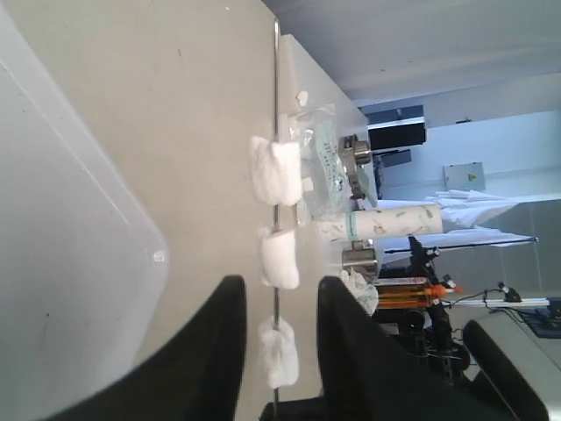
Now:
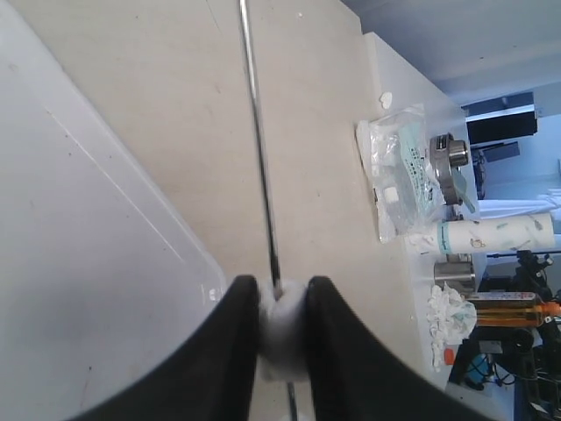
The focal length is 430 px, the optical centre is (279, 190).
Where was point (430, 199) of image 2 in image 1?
[340, 190]
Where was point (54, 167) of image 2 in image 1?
[11, 122]
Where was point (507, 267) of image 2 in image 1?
[402, 261]
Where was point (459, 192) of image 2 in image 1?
[363, 187]
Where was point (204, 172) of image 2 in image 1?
[145, 144]
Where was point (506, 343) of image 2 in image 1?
[401, 324]
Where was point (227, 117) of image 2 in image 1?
[165, 96]
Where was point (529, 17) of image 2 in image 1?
[422, 34]
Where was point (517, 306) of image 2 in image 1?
[411, 290]
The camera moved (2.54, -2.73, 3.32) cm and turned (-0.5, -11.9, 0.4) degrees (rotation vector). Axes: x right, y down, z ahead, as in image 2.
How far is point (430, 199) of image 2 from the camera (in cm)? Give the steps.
Match in image 1: (340, 190)
Lens distortion: small
With the camera's turn undone = (340, 190) rotated by (0.5, 11.9, -0.4) degrees = (435, 185)
Shift in y = 185 - 199 = -14 px
Pixels from centre = 185 - 190 = -5 px
Depth = (focal length · move down - pixels from centre · move ahead) / shift = (430 · (-2.73) - (-5) · 3.32) / (-14) = (-1173.9 - (-16.6)) / (-14) = -1157.3 / (-14) = 82.7 cm
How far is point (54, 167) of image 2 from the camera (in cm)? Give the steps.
Match in image 1: (11, 122)
Lens distortion: small
With the camera's turn undone = (11, 122) rotated by (0.5, 11.9, -0.4) degrees = (122, 126)
Shift in x = 122 - 54 = 68 px
Pixels from centre = 122 - 279 = -157 px
Depth = (focal length · move right - pixels from centre · move ahead) / shift = (430 · 2.54 - (-157) · 3.32) / 68 = (1092.2 - (-521.24)) / 68 = 1613.44 / 68 = 23.7 cm
